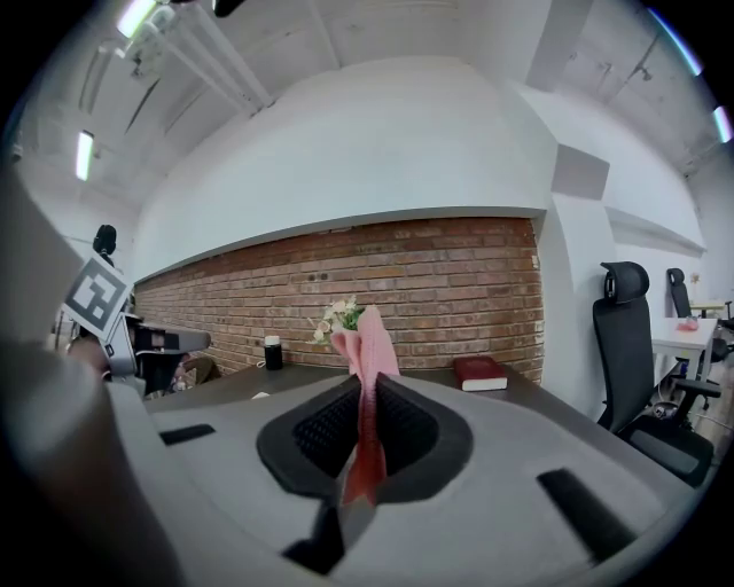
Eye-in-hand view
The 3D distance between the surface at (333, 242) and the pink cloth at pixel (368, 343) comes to 80.0 centimeters.
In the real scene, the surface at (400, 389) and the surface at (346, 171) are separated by 87.2 centimeters, point to point.
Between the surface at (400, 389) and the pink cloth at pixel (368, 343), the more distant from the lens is the pink cloth at pixel (368, 343).
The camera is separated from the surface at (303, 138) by 79.5 centimeters.
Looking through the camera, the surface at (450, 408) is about 6.1 centimeters away.
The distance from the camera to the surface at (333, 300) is 81.4 centimeters.
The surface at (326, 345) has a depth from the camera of 80.1 centimeters.
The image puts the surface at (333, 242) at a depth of 84.2 centimeters.
